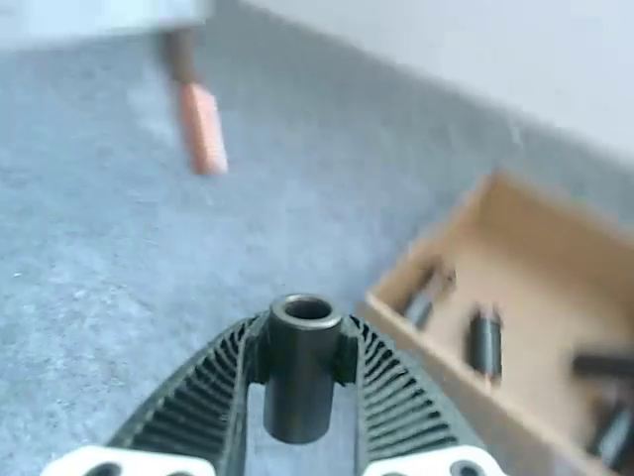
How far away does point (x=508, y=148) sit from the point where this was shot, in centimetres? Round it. Roughly 41 centimetres.
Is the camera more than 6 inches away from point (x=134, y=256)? Yes.
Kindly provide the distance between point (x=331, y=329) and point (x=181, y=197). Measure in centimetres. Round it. Roughly 27 centimetres.
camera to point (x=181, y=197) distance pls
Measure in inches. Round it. Roughly 14 inches.
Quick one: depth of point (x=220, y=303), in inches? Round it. Roughly 11 inches.
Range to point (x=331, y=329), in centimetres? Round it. Roughly 11 centimetres.
